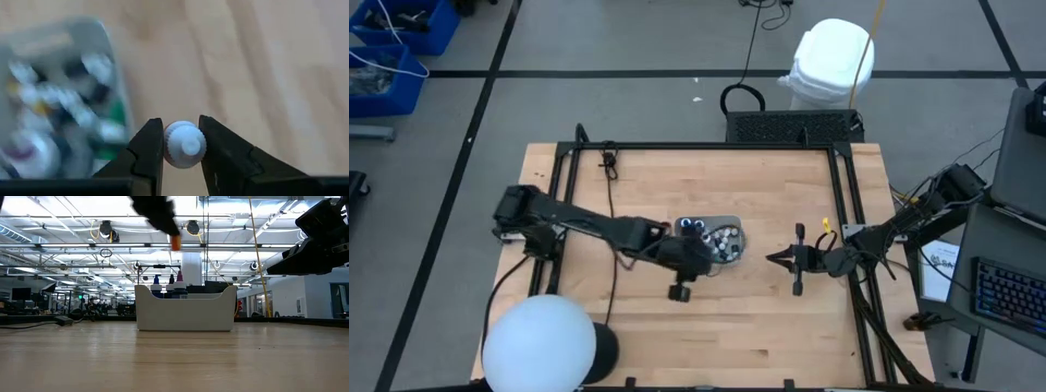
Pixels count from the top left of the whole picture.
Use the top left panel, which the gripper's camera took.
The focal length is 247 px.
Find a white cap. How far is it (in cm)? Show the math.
Position in the image: (184, 145)
Opposite edges: (185, 121), (185, 168)
Apparent size = 168 - 121 = 47 px
Actual size ≈ 1.7 cm
Depth = focal length · actual size / apparent size = 247 · 1.7 / 47 = 8.9 cm
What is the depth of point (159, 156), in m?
0.07
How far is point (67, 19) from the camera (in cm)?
29.7
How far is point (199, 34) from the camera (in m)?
0.28
